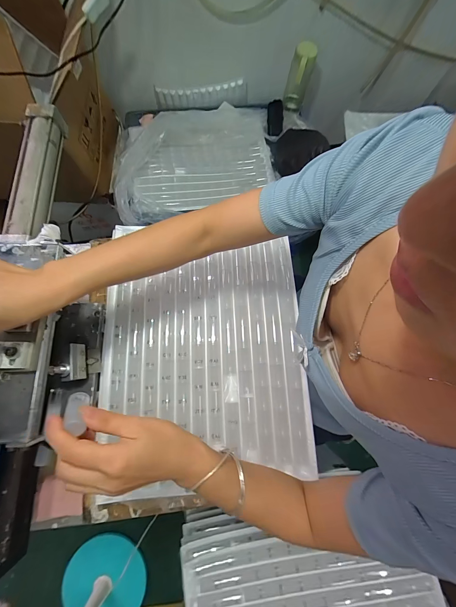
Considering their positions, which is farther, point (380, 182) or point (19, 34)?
point (19, 34)

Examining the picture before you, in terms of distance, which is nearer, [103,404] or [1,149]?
[103,404]

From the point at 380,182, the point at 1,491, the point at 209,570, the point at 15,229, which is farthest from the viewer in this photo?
the point at 209,570

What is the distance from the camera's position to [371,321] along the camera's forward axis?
0.21 metres

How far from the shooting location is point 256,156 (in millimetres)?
850

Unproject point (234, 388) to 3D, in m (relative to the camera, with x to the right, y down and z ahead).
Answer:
(0.011, 0.143, 0.425)

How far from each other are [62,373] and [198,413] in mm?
209

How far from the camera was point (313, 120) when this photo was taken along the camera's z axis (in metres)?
0.97

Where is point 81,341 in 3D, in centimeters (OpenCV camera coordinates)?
(-23.9, 6.2, 41.3)

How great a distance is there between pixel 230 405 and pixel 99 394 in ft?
0.71

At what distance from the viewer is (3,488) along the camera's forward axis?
12.91 inches

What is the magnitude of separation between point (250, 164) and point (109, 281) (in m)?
0.73

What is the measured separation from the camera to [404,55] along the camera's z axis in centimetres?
84.3

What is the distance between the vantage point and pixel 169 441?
0.24 m

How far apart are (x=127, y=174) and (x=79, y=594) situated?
4.548 feet

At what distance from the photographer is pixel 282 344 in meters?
0.44

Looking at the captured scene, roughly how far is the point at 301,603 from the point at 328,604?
49 millimetres

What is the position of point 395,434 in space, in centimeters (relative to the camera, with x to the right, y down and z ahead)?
(13.4, 10.5, 20.1)

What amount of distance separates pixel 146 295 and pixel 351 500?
15.56 inches

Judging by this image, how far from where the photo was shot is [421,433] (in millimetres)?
184

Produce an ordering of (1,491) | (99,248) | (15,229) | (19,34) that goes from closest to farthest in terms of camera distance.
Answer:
(99,248) → (1,491) → (15,229) → (19,34)

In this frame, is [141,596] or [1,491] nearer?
[1,491]

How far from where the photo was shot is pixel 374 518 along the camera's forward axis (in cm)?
22.1
